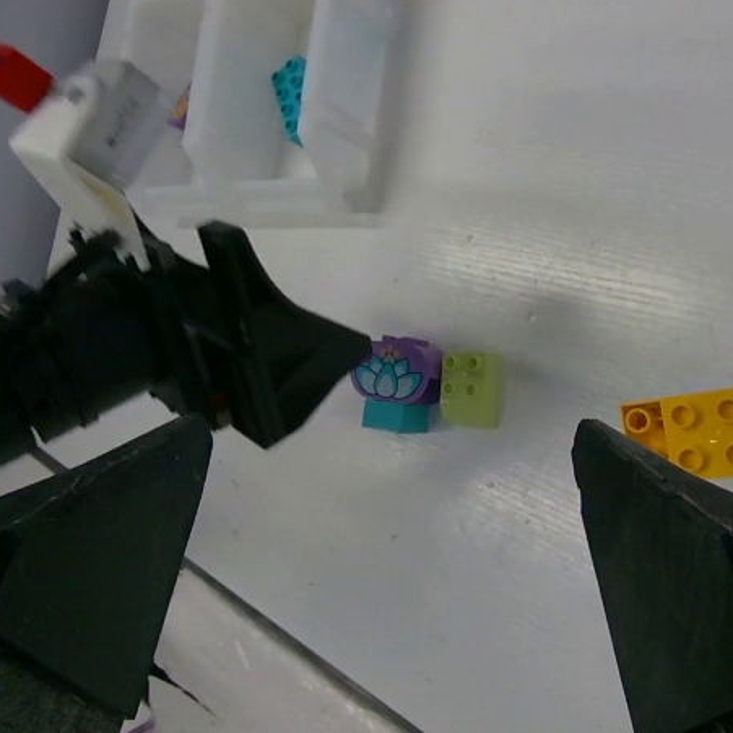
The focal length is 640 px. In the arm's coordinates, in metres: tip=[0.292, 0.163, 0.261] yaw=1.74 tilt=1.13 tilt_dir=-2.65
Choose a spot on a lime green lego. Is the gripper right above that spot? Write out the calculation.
Lime green lego: at (472, 376)
Spot straight below the gripper: (659, 443)
Error right in the image ~ -0.103 m
Error up in the image ~ 0.042 m
Image right, in the arm's axes = (cos(yaw), sin(yaw)) = (cos(1.74), sin(1.74)) = (-0.168, 0.986)
Image up, in the arm's axes = (-sin(yaw), cos(yaw)) = (-0.986, -0.168)
Move = error right * image right + error up * image up = -0.103 * (-0.168, 0.986) + 0.042 * (-0.986, -0.168) = (-0.024, -0.109) m
New position = tip + move = (0.292, 0.163) + (-0.024, -0.109) = (0.268, 0.054) m
Length of the move = sqrt((-0.024)**2 + (-0.109)**2) = 0.112 m
Lined up (within 0.02 m)? 0.112 >= 0.02, so no
